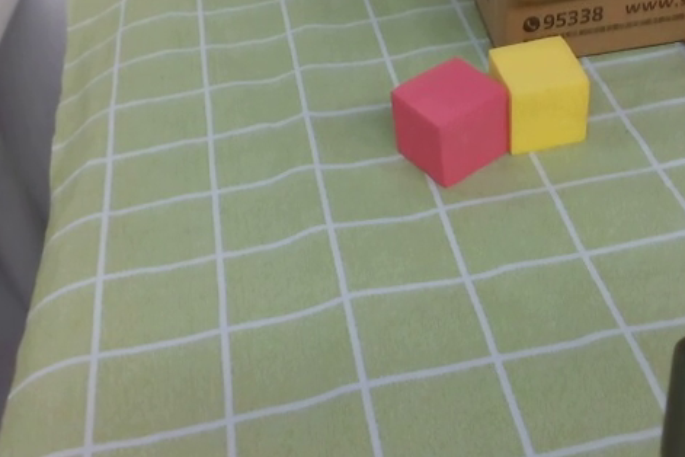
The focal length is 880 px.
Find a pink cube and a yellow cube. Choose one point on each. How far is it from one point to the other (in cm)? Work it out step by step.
Pink cube: at (450, 118), depth: about 37.5 cm
Yellow cube: at (541, 92), depth: about 38.7 cm
Offset in the image plane: about 4.3 cm
Depth offset = 38.7 - 37.5 = 1.2 cm
Straight-line distance = sqrt(offset in the image plane^2 + depth offset^2) = sqrt(4.3^2 + 1.2^2) = 4.5 cm
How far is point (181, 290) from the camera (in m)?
0.361
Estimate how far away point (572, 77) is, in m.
0.390
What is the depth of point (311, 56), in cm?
48.6
